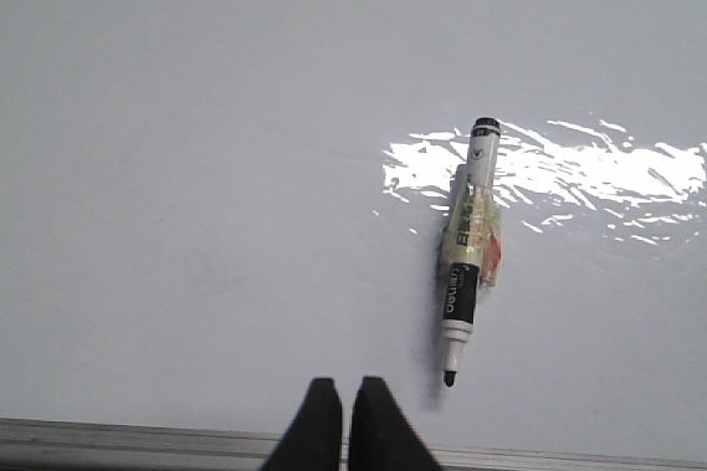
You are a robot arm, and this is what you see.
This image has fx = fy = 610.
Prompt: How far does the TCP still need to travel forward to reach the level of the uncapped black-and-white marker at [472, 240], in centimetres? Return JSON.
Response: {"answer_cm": 17.7}

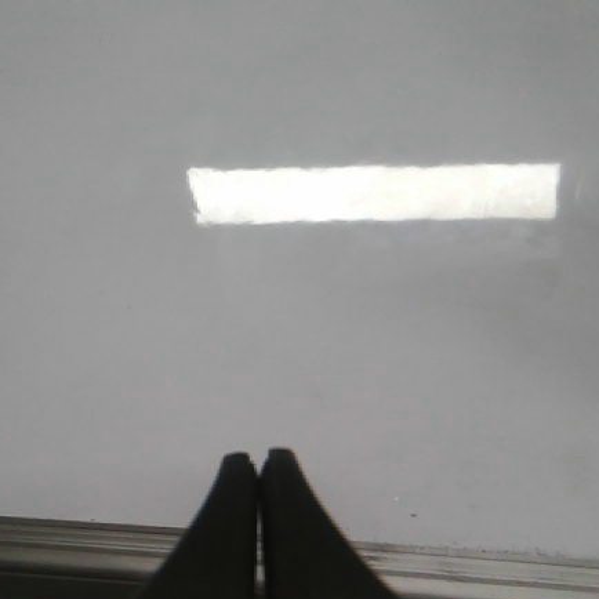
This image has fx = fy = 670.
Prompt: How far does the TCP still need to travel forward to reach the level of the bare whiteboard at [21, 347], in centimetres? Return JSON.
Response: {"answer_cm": 17.5}

